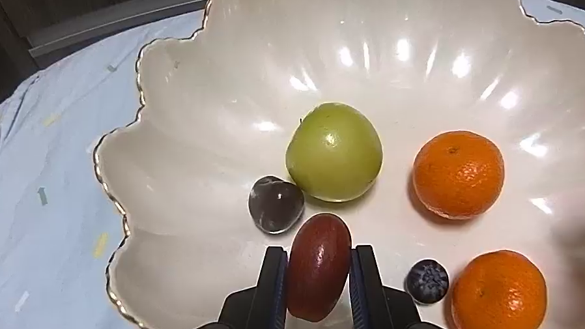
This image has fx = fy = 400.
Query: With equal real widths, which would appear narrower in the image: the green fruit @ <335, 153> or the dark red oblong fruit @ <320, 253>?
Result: The green fruit.
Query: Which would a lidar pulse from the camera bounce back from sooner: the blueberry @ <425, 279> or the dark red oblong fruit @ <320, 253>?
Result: The dark red oblong fruit.
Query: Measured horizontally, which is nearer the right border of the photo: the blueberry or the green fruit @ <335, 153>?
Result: The blueberry.
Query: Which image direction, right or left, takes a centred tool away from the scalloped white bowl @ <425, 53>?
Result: Left.
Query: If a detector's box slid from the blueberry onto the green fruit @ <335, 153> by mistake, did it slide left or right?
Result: Left.
